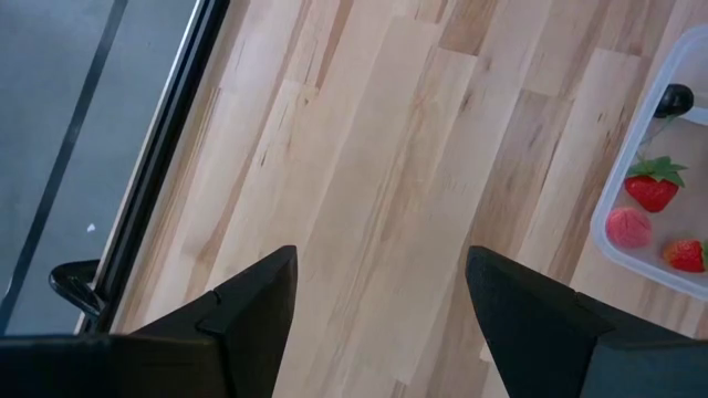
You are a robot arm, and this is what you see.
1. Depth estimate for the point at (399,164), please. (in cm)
33.3 cm.
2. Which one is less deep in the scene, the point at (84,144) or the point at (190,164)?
Should be the point at (190,164).
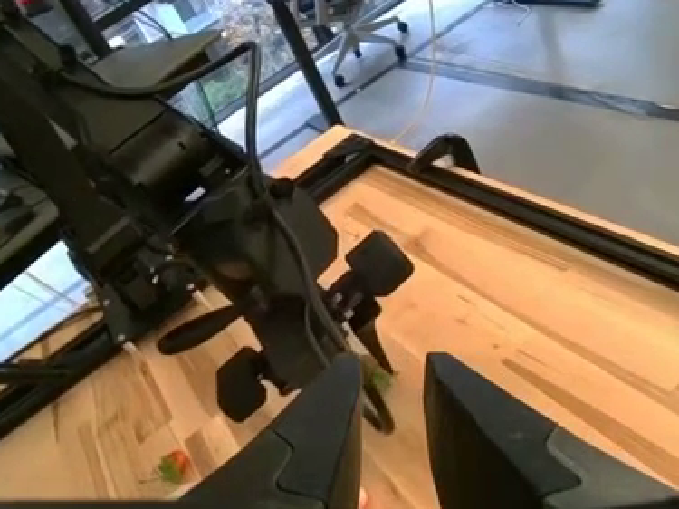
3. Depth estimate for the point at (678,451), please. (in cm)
38.5 cm.
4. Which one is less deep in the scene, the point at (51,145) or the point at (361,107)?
Should be the point at (51,145).
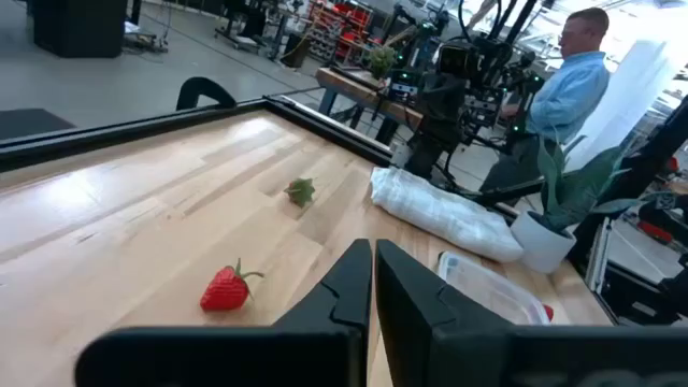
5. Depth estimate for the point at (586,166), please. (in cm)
53.2 cm.
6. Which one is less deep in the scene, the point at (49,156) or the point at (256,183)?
Should be the point at (49,156).
